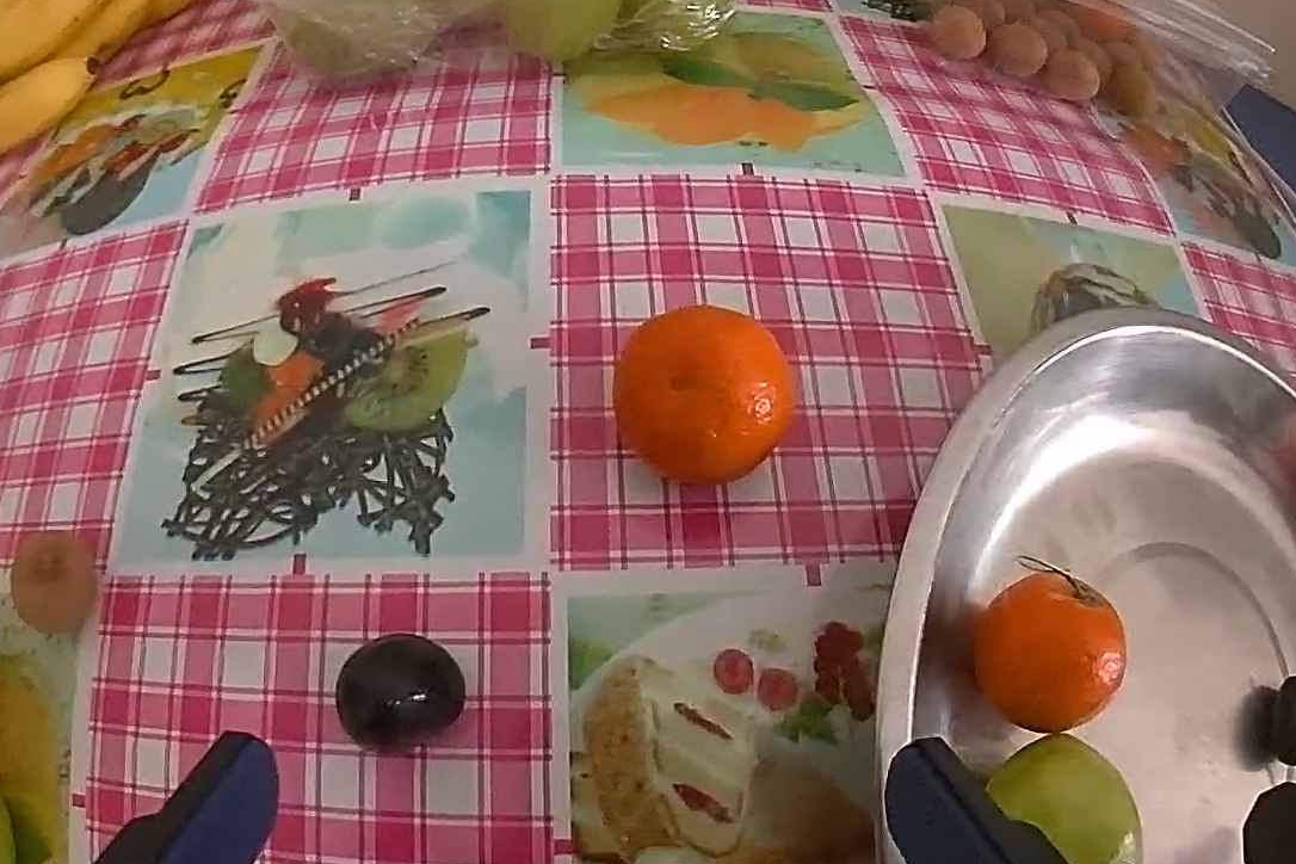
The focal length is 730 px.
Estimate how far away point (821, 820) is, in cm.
14.6
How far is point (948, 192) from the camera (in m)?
0.204
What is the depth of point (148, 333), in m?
0.196
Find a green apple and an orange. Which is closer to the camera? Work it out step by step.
Green apple: at (1072, 806), depth ≈ 11.4 cm
Orange: at (705, 393), depth ≈ 14.6 cm
Depths: 11.4 < 14.6
Answer: green apple
